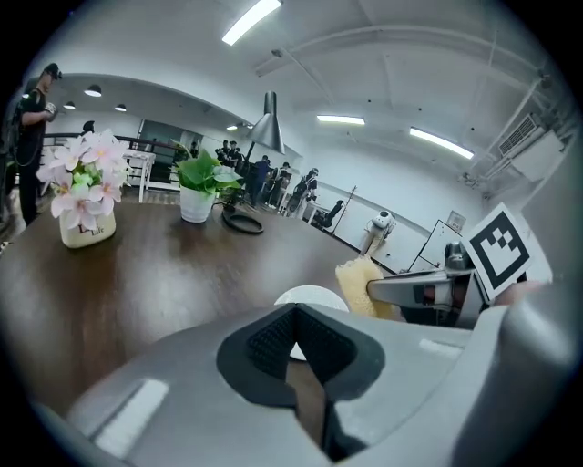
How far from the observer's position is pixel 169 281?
159 mm

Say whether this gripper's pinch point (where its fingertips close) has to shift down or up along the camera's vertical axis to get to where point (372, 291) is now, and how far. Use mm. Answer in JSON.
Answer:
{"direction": "down", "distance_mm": 22}

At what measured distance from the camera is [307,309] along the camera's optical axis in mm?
96

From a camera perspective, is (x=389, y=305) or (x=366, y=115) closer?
(x=389, y=305)

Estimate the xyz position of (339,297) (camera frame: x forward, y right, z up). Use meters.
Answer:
(0.265, 0.094, -0.132)

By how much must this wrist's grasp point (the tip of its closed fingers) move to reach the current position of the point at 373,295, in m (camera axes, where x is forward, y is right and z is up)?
(0.047, 0.096, -0.027)

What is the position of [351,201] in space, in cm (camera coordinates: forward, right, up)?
(367.4, 161.0, 94.3)

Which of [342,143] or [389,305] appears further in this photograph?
[342,143]

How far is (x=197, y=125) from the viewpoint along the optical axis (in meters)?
2.751

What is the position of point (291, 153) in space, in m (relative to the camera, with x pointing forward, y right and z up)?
(4.415, -0.107, 2.826)

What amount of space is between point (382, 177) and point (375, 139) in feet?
3.599

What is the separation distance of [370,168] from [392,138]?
0.989 m

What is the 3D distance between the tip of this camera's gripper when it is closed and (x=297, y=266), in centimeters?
24.7

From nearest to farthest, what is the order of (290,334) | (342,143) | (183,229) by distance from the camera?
(290,334)
(183,229)
(342,143)

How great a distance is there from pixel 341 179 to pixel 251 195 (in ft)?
8.864

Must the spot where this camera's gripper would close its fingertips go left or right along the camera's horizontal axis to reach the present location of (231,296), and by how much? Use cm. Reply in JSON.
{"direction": "left", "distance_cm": 10.4}

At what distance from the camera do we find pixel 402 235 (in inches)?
116.24

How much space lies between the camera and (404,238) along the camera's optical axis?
291.7cm

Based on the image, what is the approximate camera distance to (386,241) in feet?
10.470

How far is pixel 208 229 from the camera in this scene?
13.60 inches

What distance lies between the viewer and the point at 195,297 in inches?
6.26

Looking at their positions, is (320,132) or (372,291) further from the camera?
(320,132)

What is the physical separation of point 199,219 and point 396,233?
154.84 inches

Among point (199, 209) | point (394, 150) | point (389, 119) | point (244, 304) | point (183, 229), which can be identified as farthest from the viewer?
point (394, 150)

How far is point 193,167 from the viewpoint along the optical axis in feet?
0.858

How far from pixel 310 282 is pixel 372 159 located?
4220 millimetres

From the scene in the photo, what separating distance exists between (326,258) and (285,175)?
4.366 metres
